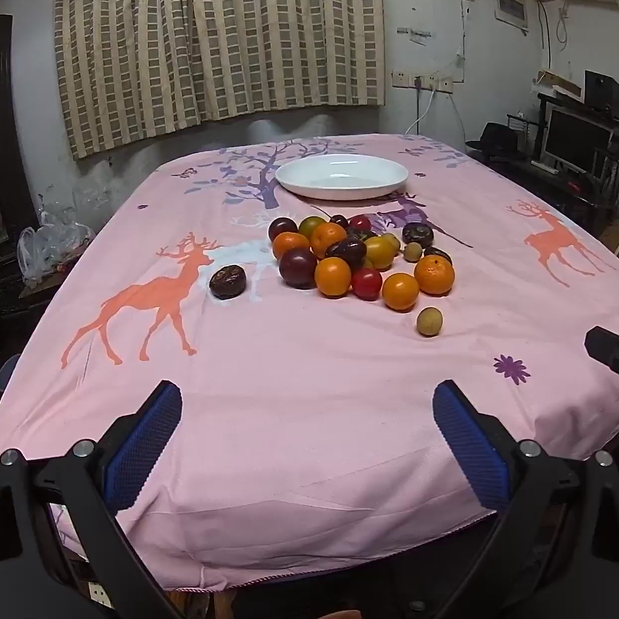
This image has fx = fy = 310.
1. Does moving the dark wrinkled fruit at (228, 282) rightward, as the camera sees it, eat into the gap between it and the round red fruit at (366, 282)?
yes
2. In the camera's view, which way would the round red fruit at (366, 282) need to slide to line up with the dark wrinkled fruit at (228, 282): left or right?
left
